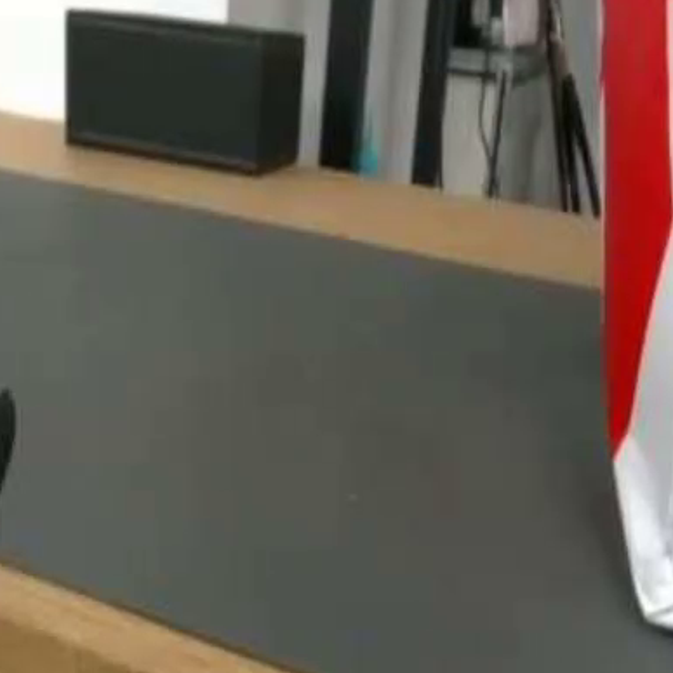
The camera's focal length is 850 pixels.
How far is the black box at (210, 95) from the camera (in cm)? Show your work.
Physical size ≈ 22.4 cm
Edges: (66, 79), (300, 105)
Size in the image = √((300 − 66)² + (105 − 79)²) = 235 px
Depth = focal length × physical size / size in the image = 850 × 22.4 / 235 = 81.0 cm
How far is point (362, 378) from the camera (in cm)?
41.2
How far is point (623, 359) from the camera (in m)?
0.26
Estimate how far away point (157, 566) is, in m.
0.28
